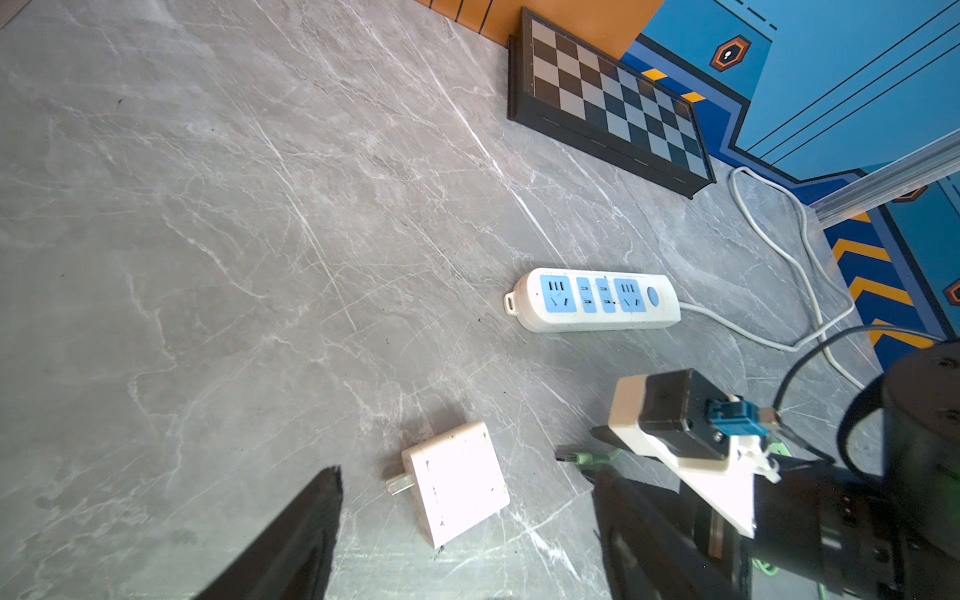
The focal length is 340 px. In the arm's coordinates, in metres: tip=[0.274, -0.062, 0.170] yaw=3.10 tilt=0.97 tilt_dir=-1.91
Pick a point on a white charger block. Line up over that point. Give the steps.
White charger block: at (455, 467)
Where the gripper would land: (377, 472)
Error right in the picture ~ 0.044 m
Error up in the picture ~ 0.003 m
Picture right, in the arm's axes = (cos(yaw), sin(yaw)) = (cos(3.10), sin(3.10)) = (-0.999, 0.042)
Picture up, in the arm's axes = (-sin(yaw), cos(yaw)) = (-0.042, -0.999)
Move = error right * picture right + error up * picture up = 0.044 * (-0.999, 0.042) + 0.003 * (-0.042, -0.999) = (-0.044, -0.001) m
New position = tip + move = (0.274, -0.062) + (-0.044, -0.001) = (0.230, -0.063) m
Distance to move = sqrt((-0.044)**2 + (-0.001)**2) = 0.044 m
Lined up before moving (within 0.02 m)? 0.044 >= 0.02, so no
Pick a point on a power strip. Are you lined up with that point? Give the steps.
Power strip: at (558, 298)
Where the gripper would land: (377, 472)
Error right in the picture ~ 0.138 m
Error up in the picture ~ 0.130 m
Picture right, in the arm's axes = (cos(yaw), sin(yaw)) = (cos(3.10), sin(3.10)) = (-0.999, 0.042)
Picture up, in the arm's axes = (-sin(yaw), cos(yaw)) = (-0.042, -0.999)
Move = error right * picture right + error up * picture up = 0.138 * (-0.999, 0.042) + 0.130 * (-0.042, -0.999) = (-0.143, -0.124) m
New position = tip + move = (0.274, -0.062) + (-0.143, -0.124) = (0.131, -0.186) m
Distance to move = sqrt((-0.143)**2 + (-0.124)**2) = 0.189 m
Lined up (within 0.02 m)? 0.189 >= 0.02, so no
